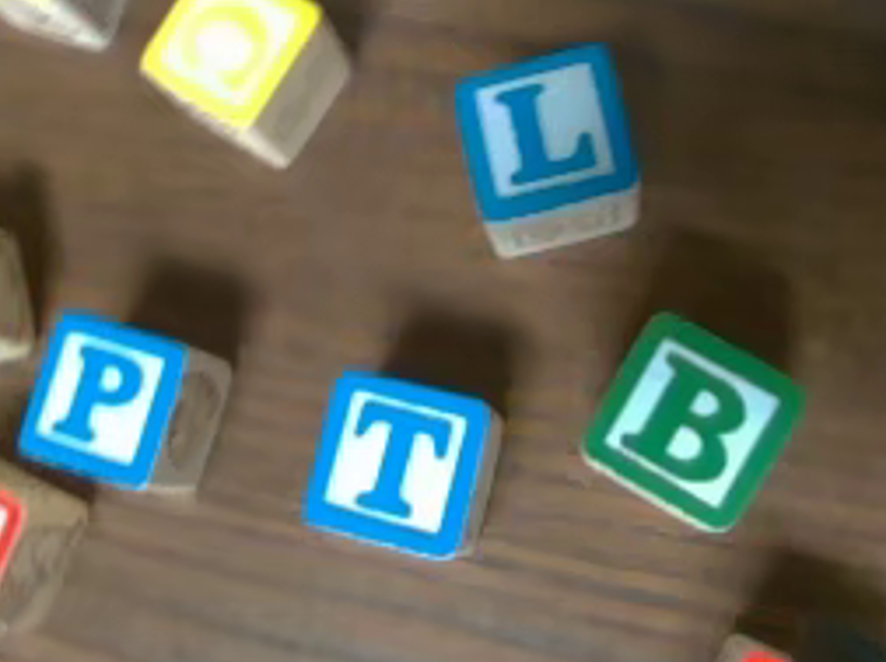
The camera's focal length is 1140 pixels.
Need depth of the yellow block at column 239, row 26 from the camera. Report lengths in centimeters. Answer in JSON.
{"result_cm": 23.6}
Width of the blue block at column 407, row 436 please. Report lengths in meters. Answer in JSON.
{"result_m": 0.031}
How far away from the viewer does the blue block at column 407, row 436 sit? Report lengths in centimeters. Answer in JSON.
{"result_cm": 21.3}
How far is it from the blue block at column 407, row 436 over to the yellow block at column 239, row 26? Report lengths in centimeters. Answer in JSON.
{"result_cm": 9.2}
